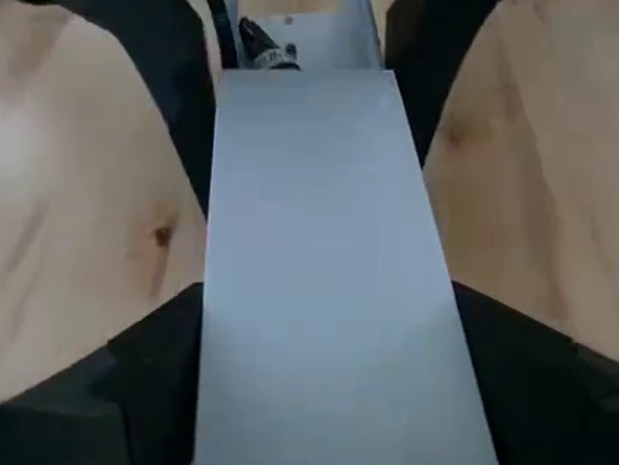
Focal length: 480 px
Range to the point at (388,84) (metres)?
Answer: Approx. 0.122 metres
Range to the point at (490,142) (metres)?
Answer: Approx. 0.186 metres
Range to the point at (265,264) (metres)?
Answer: Approx. 0.090 metres
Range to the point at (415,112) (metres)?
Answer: Approx. 0.140 metres
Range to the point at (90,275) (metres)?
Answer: Approx. 0.152 metres
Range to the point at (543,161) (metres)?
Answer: Approx. 0.180 metres
